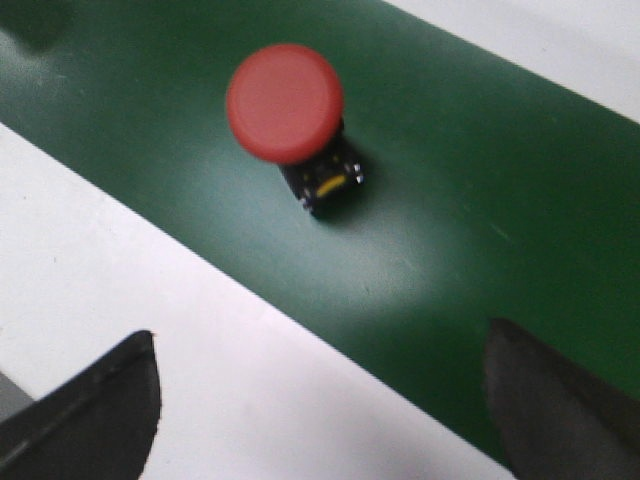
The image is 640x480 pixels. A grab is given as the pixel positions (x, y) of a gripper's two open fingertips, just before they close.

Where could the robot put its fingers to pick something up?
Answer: [[229, 174], [374, 93]]

